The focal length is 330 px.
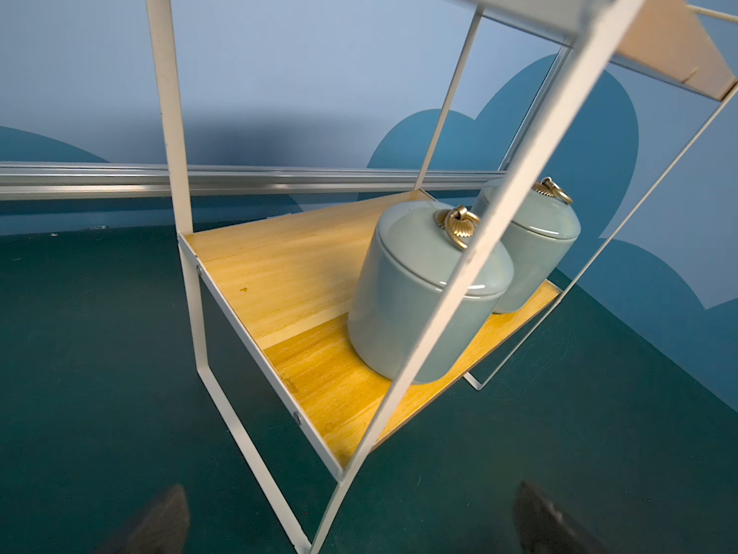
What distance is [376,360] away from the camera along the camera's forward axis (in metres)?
0.190

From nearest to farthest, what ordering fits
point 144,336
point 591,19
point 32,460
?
1. point 591,19
2. point 32,460
3. point 144,336

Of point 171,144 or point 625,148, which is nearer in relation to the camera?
point 171,144

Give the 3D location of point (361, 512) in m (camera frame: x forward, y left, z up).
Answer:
(0.283, 0.008, -0.197)

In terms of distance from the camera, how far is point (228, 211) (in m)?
0.526

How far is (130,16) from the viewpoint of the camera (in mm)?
363

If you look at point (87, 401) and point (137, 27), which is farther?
point (137, 27)

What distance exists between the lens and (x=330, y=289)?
0.794 ft

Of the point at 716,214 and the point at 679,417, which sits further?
the point at 716,214

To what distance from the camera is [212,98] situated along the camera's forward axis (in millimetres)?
447

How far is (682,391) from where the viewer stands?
56.2 centimetres

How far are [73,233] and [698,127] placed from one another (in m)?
0.981

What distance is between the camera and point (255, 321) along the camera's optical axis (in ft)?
0.661

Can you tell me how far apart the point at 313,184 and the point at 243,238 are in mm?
301

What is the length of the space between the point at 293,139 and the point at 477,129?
1.401 feet

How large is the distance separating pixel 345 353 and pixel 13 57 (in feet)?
1.487

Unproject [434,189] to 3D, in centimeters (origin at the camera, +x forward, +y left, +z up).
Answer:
(69.8, -13.2, 16.5)

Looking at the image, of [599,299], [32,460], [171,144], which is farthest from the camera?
[599,299]

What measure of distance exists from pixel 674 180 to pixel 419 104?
1.562ft

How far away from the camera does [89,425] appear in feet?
0.868

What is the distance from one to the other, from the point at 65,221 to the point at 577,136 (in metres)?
0.927

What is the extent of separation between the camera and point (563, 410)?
1.461 feet

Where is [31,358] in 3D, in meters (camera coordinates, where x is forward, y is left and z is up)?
(0.287, 0.320, -0.072)
